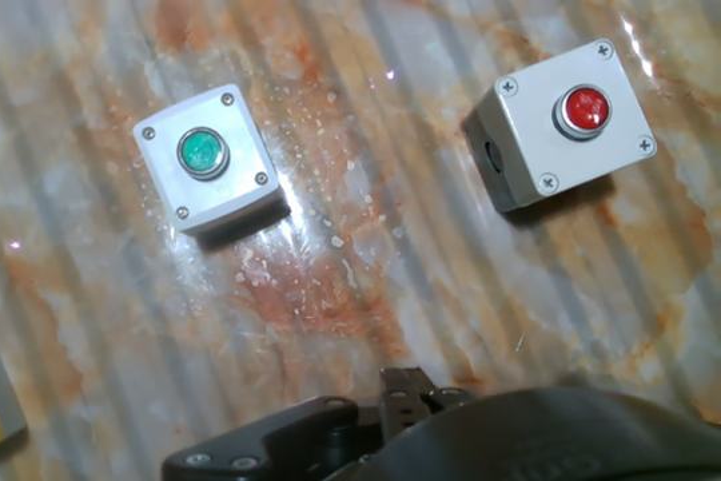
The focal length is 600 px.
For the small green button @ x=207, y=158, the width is 3.0 centimeters.
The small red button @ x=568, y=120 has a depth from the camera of 33.7 centimeters.
